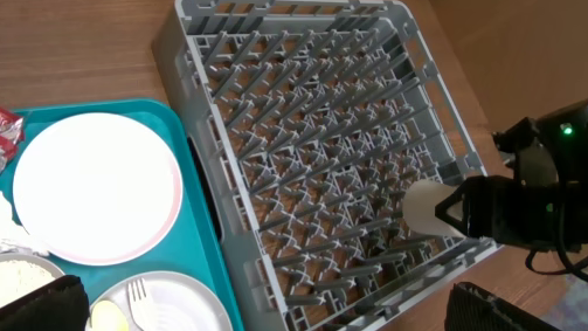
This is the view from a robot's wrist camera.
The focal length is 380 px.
What distance separates the spot at pixel (579, 95) from the camera, in millimeters? Format: JSON
=> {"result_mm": 815}
I'd like the distance from the camera to the spot at pixel (442, 28). Report lengths in millimeters. Format: JSON
=> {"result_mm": 1002}
Work out how far the spot at pixel (566, 131) is from the camera's viewpoint. Report lengths in millimeters. Format: JSON
=> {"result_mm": 328}
Give the depth of the spot at pixel (553, 116) relative to the camera. Report lengths in millimeters. Format: JSON
=> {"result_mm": 337}
